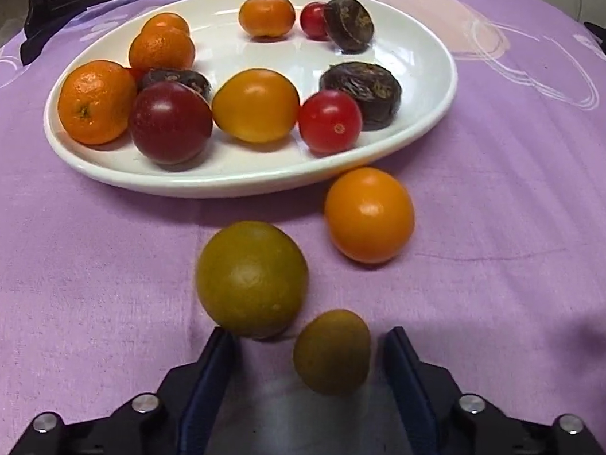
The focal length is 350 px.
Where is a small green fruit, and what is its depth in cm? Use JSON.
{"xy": [331, 352], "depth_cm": 10.2}
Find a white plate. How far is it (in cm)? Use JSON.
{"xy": [427, 123], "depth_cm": 13.6}
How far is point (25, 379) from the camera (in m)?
0.107
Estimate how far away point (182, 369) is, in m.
0.091
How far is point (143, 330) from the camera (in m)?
0.124
